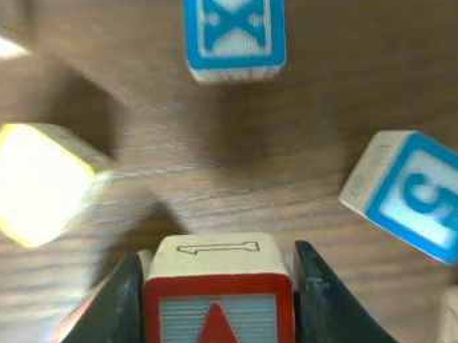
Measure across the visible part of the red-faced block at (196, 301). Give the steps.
Physical span ≈ 2.6 cm
Edge pixels: (144, 301), (291, 301)
Span in the image = 291 - 144 = 147 px
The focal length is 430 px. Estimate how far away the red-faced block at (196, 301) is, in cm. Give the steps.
Distance from the camera = focal length × physical span / span in the image = 430 × 2.6 / 147 = 7.6 cm
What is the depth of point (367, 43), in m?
0.162
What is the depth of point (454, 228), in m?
0.128
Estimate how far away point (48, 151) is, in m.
0.136
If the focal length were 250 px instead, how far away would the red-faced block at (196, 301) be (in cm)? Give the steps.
Distance from the camera = focal length × physical span / span in the image = 250 × 2.6 / 147 = 4.4 cm
